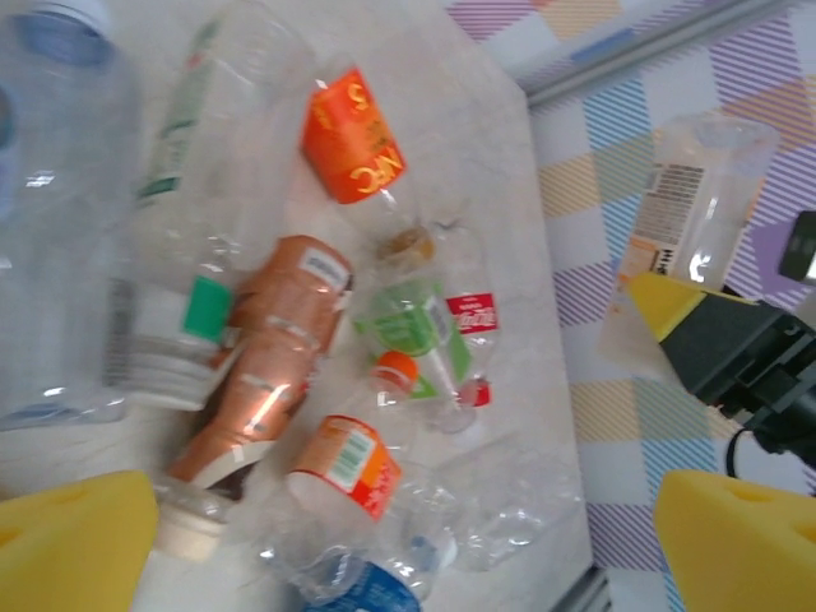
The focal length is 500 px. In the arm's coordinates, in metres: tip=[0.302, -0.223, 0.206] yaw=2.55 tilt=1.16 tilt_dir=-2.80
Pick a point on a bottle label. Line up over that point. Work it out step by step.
Bottle label: at (349, 143)
Spot straight below the gripper: (18, 499)
Error right in the image ≈ 0.115 m
Error up in the image ≈ 0.217 m
Image right, in the arm's axes = (cos(yaw), sin(yaw)) = (cos(2.55), sin(2.55)) = (-0.830, 0.558)
Image up, in the arm's axes = (-sin(yaw), cos(yaw)) = (-0.558, -0.830)
Move = error right · image right + error up · image up = 0.115 · (-0.830, 0.558) + 0.217 · (-0.558, -0.830) = (-0.217, -0.116) m
Goal = tip + move = (0.302, -0.223) + (-0.217, -0.116) = (0.085, -0.339) m
Length of the move = √((-0.217)² + (-0.116)²) = 0.246 m
Lined up before moving (within 0.02 m)? 0.246 ≥ 0.02, so no
